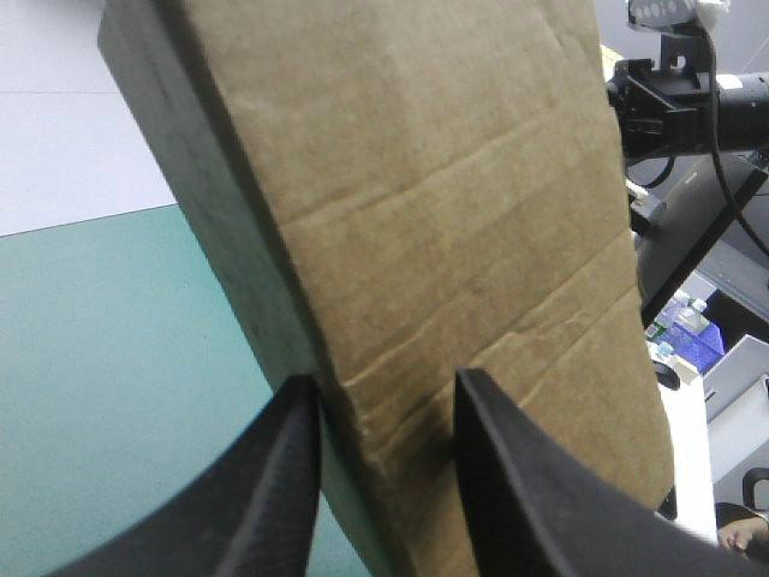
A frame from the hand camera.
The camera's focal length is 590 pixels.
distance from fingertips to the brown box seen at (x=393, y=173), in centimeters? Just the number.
4.8
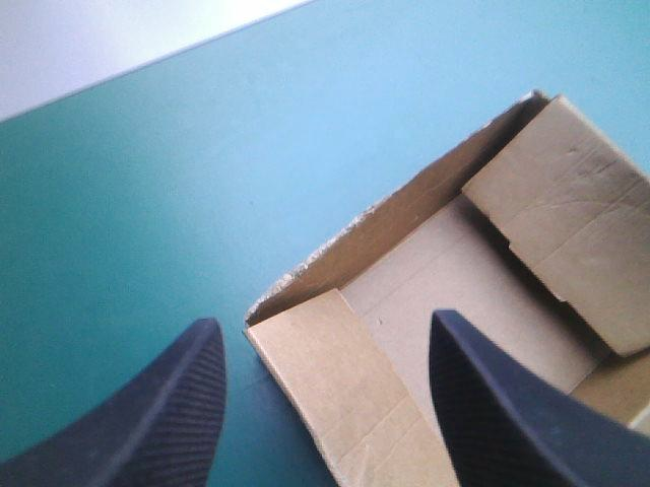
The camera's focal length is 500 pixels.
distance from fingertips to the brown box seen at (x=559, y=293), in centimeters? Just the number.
32.1
